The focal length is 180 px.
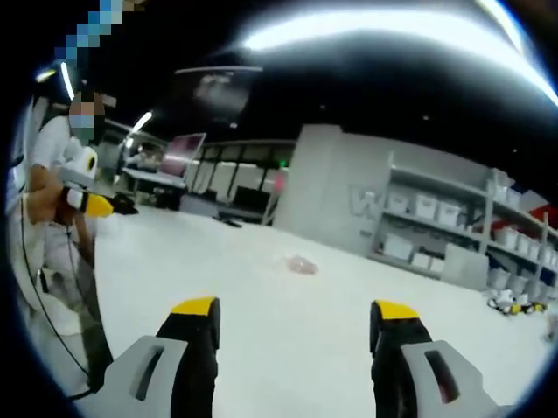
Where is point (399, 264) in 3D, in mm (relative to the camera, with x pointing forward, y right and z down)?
(1891, 1494, 685)

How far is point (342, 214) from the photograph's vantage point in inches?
110.83

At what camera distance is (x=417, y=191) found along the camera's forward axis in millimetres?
2187

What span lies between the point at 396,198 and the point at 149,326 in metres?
2.491

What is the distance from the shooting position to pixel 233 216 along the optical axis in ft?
8.729

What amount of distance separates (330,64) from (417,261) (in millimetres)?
2868

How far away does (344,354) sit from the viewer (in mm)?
156

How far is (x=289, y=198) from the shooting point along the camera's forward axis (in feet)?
10.589

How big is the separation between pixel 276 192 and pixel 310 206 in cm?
62.9

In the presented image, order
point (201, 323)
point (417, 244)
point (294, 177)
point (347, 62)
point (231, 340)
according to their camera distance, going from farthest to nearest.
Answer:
1. point (294, 177)
2. point (417, 244)
3. point (347, 62)
4. point (231, 340)
5. point (201, 323)

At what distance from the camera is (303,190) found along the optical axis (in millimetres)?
3126

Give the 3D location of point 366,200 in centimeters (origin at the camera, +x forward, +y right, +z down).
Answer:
(266.9, 135.0, -13.9)

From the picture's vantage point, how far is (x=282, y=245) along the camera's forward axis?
80.4cm

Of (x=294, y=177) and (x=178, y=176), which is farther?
(x=294, y=177)

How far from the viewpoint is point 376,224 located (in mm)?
1946

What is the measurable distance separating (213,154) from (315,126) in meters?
3.447
